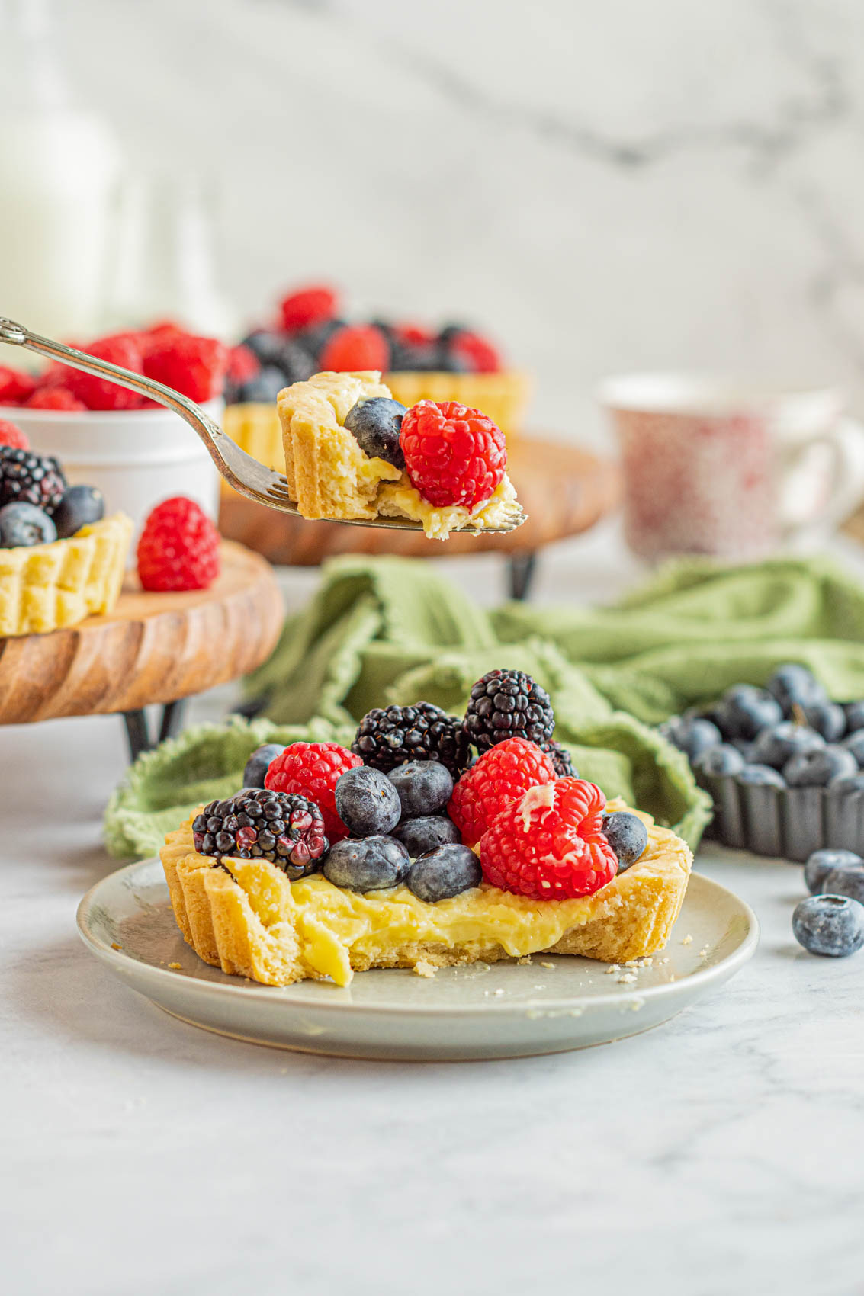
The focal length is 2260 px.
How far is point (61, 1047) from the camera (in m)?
0.501
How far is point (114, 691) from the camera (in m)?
0.597
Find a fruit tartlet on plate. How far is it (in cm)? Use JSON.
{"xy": [422, 849], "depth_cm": 51.3}
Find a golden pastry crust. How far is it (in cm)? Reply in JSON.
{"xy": [405, 923], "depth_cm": 49.8}
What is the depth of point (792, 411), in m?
0.915
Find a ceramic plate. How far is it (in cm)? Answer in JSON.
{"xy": [415, 999], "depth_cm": 48.3}
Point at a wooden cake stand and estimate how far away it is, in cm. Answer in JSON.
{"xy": [534, 479], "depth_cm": 83.3}
